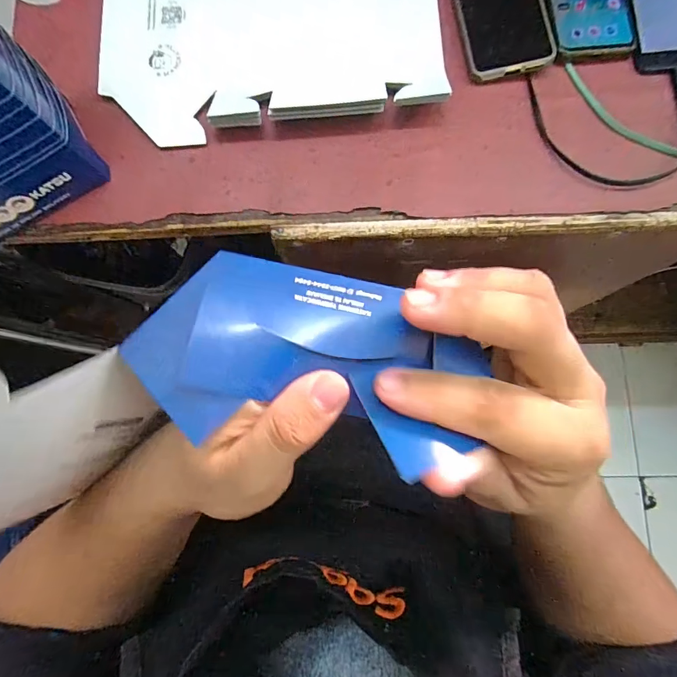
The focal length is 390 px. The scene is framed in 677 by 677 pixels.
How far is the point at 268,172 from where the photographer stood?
0.385 m

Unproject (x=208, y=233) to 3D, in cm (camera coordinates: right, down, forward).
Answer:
(-12.5, -10.3, 38.5)

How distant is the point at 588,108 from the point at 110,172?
0.472 m

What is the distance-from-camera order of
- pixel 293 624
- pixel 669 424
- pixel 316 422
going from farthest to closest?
pixel 669 424 > pixel 293 624 > pixel 316 422

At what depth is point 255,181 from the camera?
1.262 feet

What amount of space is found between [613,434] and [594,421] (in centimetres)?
127.4

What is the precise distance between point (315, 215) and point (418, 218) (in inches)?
3.79

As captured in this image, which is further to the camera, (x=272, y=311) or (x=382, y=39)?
(x=382, y=39)

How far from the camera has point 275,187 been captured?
15.03 inches

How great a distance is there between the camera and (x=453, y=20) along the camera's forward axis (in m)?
0.385

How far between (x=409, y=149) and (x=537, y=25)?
0.589 ft

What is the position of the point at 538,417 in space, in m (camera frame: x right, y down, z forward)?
(0.073, 0.028, 0.140)

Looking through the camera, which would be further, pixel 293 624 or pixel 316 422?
pixel 293 624

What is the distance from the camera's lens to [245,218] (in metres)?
0.380

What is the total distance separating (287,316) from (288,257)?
0.824ft

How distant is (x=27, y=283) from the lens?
1.865 feet

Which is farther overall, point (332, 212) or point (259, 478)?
point (332, 212)

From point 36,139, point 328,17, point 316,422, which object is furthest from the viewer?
point 328,17

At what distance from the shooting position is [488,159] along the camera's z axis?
0.371m

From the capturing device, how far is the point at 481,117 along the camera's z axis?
0.380 meters

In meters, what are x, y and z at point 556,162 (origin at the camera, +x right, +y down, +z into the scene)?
(0.207, -0.167, 0.365)

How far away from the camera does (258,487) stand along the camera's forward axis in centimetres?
15.8

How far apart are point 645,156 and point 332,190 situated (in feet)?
0.957
